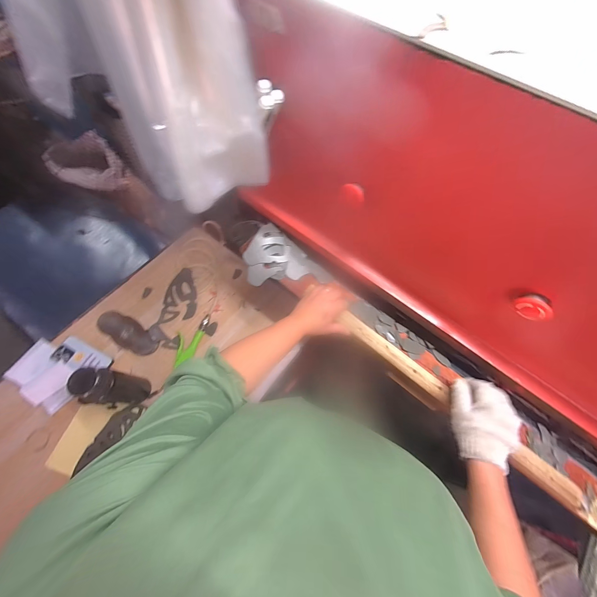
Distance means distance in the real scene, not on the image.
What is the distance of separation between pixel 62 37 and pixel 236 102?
239mm

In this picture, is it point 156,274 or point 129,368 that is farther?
point 156,274

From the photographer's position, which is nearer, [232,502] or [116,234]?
[232,502]

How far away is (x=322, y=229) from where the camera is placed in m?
0.55

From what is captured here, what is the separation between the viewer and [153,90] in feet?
0.90

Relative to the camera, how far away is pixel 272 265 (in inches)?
24.26

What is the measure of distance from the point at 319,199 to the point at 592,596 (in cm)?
82.7

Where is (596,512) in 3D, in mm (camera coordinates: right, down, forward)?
(517, 371, 454)

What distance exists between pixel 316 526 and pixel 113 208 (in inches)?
58.03

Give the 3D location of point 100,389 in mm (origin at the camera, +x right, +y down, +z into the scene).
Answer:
(-426, 196, 563)

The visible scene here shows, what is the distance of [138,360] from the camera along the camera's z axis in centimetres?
78.3

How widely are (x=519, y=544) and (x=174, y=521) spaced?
0.45 metres

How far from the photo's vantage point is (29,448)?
0.70 meters

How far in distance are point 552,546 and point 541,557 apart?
0.139ft

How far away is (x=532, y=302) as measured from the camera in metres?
0.34

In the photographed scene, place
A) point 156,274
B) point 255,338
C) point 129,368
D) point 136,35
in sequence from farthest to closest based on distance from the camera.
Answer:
point 156,274 > point 129,368 > point 255,338 > point 136,35

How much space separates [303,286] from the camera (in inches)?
23.91

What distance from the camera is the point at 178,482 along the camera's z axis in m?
0.21

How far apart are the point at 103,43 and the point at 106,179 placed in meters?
1.43

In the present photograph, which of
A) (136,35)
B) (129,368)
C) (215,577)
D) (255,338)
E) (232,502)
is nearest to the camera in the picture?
(215,577)

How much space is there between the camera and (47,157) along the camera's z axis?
1352 millimetres

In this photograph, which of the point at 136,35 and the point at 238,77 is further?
the point at 238,77

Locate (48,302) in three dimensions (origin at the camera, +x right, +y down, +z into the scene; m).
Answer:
(-1.000, 0.018, 1.046)
